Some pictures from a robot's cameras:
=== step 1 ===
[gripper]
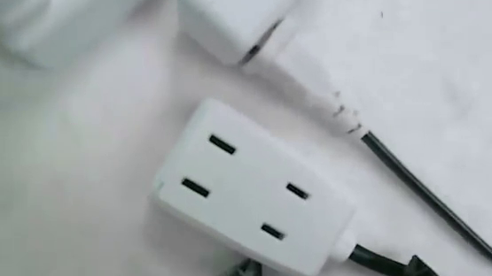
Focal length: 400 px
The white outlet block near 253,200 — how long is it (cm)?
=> 5.5 cm
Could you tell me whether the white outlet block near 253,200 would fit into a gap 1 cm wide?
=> No
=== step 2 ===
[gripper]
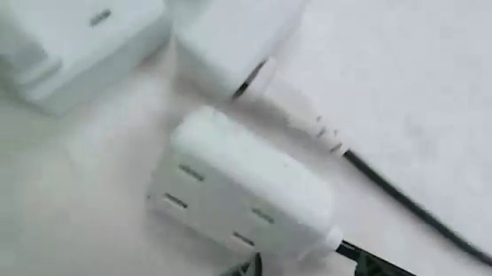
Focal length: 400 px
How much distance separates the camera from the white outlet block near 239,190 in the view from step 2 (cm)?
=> 10.5 cm
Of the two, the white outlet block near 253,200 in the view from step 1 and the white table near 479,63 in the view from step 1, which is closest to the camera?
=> The white outlet block
